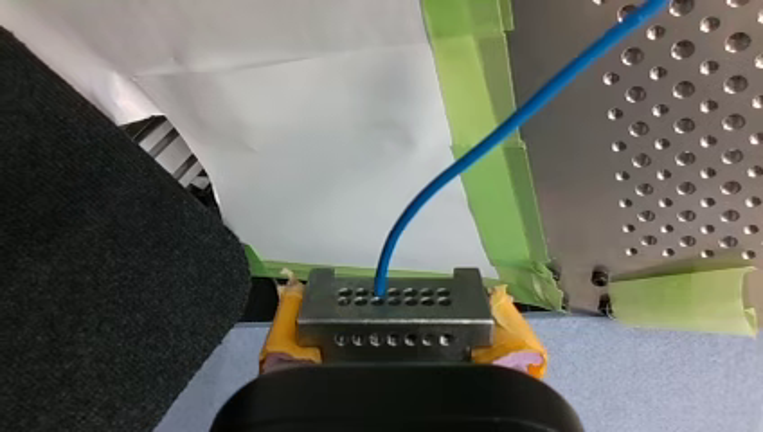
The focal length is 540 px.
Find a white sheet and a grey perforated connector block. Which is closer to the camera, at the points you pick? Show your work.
White sheet: pixel (290, 83), depth ≈ 34.9 cm
Grey perforated connector block: pixel (425, 324), depth ≈ 12.1 cm
Depths: 12.1 < 34.9
Closer: grey perforated connector block
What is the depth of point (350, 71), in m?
0.316
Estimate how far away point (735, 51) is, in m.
0.227
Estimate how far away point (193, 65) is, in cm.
38.6
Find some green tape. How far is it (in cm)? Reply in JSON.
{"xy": [691, 301], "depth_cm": 32.6}
